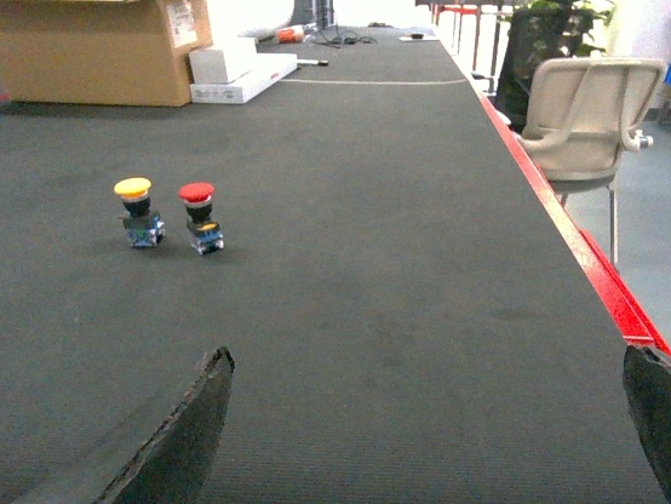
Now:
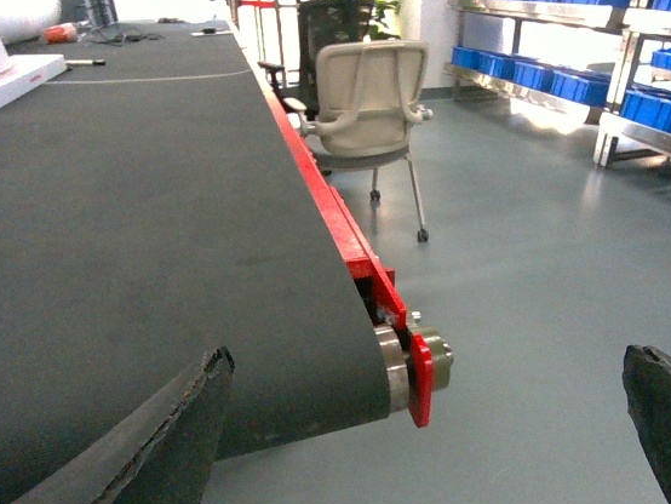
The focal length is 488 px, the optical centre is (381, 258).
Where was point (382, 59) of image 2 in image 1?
[609, 78]
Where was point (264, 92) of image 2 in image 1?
[484, 106]
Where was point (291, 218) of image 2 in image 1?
[541, 264]
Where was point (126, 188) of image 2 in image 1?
[360, 199]
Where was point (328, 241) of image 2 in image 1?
[597, 305]
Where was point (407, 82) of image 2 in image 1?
[632, 105]
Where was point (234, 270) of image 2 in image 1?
[488, 322]
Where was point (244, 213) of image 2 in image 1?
[486, 248]
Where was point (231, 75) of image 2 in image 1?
[446, 84]
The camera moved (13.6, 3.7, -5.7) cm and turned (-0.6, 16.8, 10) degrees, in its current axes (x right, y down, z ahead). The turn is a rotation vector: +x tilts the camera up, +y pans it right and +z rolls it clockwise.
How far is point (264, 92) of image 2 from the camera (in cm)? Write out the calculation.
Same point in image 1: (484, 106)
Lens distortion: small
With the camera's turn undone = (484, 106) rotated by (0.6, -16.8, -10) degrees = (312, 99)
Shift in x = 312 - 264 = 48 px
Pixels from centre = 312 - 381 = -69 px
Depth = (focal length * move right - pixels from centre * move ahead) / shift = (488 * 13.6 - (-69) * (-5.7)) / 48 = (6636.8 - 393.3) / 48 = 6243.5 / 48 = 130.1 cm
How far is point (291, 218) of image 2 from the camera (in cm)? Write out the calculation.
Same point in image 1: (541, 264)
Lens distortion: small
With the camera's turn undone = (541, 264) rotated by (0.6, -16.8, -10) degrees = (391, 244)
Shift in x = 391 - 291 = 100 px
Pixels from centre = 391 - 381 = 10 px
Depth = (focal length * move right - pixels from centre * move ahead) / shift = (488 * 13.6 - 10 * (-5.7)) / 100 = (6636.8 - (-57)) / 100 = 6693.8 / 100 = 66.9 cm
